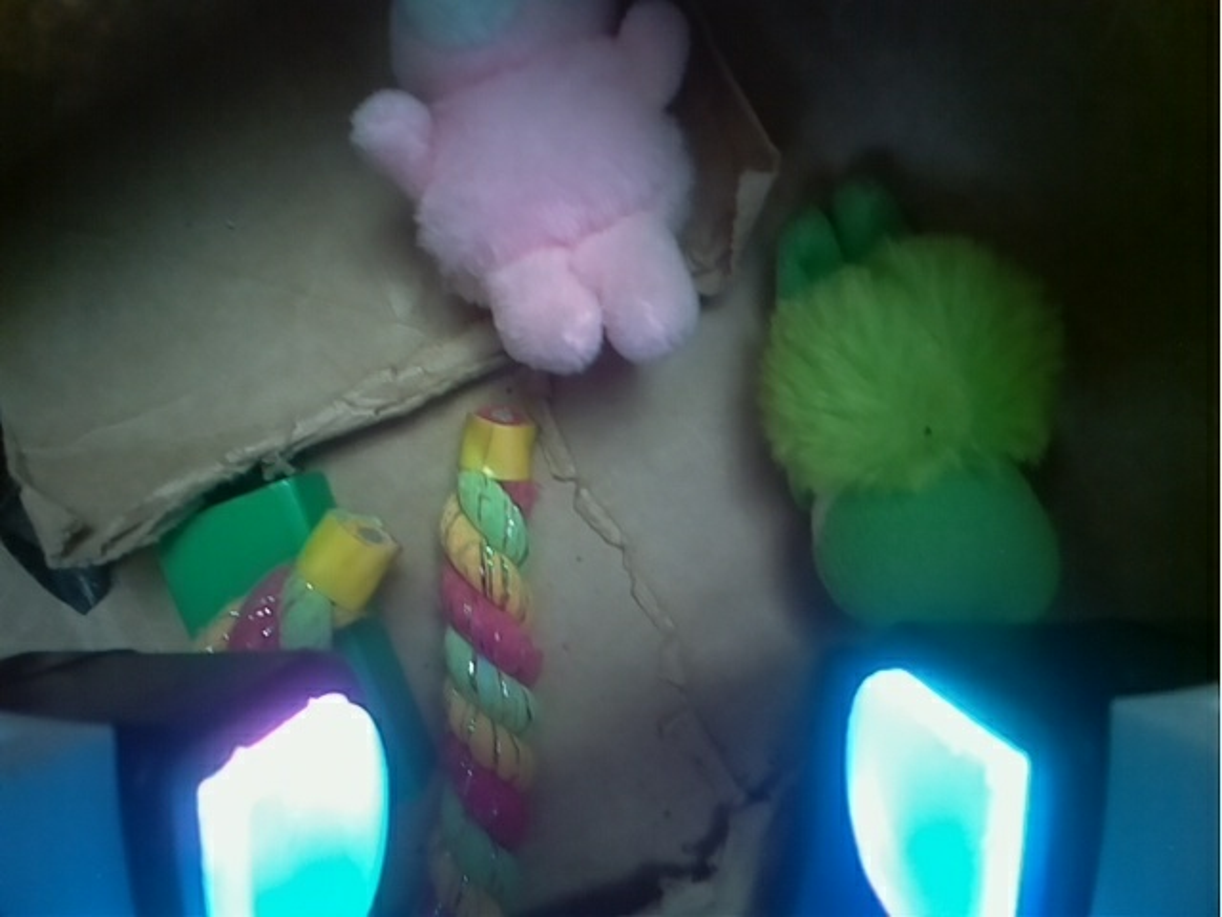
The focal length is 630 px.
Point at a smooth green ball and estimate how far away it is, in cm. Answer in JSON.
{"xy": [961, 553], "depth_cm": 9.8}
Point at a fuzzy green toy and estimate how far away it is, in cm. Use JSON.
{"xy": [913, 344], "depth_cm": 9.9}
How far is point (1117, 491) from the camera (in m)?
0.111
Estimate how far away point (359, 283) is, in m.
0.128
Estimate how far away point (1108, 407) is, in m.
0.107
